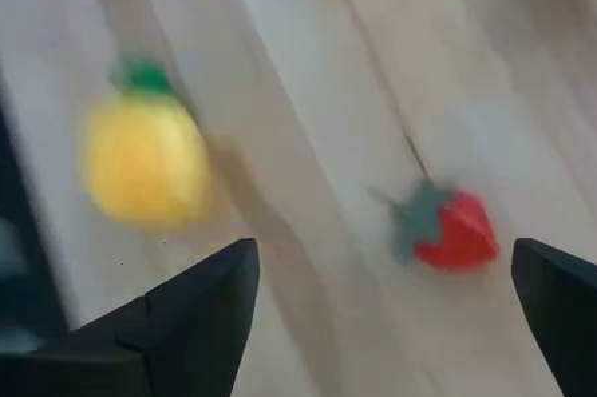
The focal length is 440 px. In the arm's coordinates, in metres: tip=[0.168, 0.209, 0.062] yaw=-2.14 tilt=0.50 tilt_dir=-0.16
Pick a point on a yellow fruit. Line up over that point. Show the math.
Yellow fruit: pixel (146, 159)
Going straight down, the gripper lands at: (416, 246)
Offset right in the image ~ -0.101 m
Offset up in the image ~ 0.032 m
Image right, in the arm's axes = (cos(yaw), sin(yaw)) = (cos(-2.14), sin(-2.14)) = (-0.539, -0.842)
Image up, in the arm's axes = (-sin(yaw), cos(yaw)) = (0.842, -0.539)
Move = offset right * image right + offset up * image up = -0.101 * (-0.539, -0.842) + 0.032 * (0.842, -0.539) = (0.081, 0.068) m
Target = tip + move = (0.168, 0.209) + (0.081, 0.068) = (0.249, 0.277) m
Length of the move = sqrt(0.081**2 + 0.068**2) = 0.106 m
Already lined up (within 0.02 m)? 0.106 >= 0.02, so no
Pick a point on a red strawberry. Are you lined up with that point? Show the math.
Red strawberry: pixel (459, 230)
Going straight down, the gripper lands at: (416, 246)
Offset right in the image ~ 0.016 m
Offset up in the image ~ 0.005 m
Image right, in the arm's axes = (cos(yaw), sin(yaw)) = (cos(-2.14), sin(-2.14)) = (-0.539, -0.842)
Image up, in the arm's axes = (-sin(yaw), cos(yaw)) = (0.842, -0.539)
Move = offset right * image right + offset up * image up = 0.016 * (-0.539, -0.842) + 0.005 * (0.842, -0.539) = (-0.004, -0.016) m
Target = tip + move = (0.168, 0.209) + (-0.004, -0.016) = (0.164, 0.193) m
Length of the move = sqrt((-0.004)**2 + (-0.016)**2) = 0.016 m
Lined up (within 0.02 m)? 0.016 < 0.02, so yes
